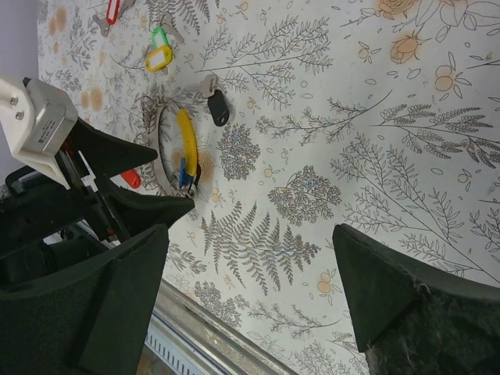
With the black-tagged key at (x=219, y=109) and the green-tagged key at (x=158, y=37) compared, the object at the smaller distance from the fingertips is the black-tagged key.
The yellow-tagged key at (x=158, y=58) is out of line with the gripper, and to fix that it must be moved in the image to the right.
